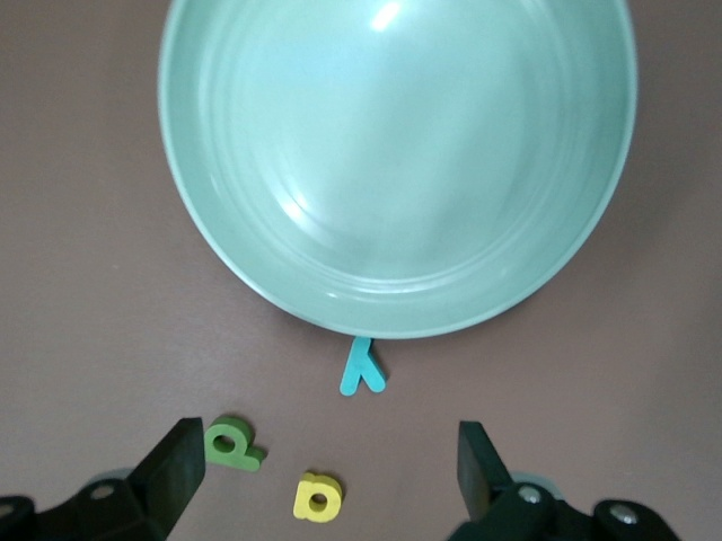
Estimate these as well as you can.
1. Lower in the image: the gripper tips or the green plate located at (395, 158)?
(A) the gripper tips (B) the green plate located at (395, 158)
A
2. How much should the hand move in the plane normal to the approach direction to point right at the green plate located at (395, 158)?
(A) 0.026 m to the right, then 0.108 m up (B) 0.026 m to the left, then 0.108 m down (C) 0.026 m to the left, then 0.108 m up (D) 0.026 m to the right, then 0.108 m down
A
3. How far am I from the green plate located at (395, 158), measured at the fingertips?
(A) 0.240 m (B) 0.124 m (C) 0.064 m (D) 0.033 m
B
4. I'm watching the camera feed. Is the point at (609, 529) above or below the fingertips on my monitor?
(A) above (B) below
B
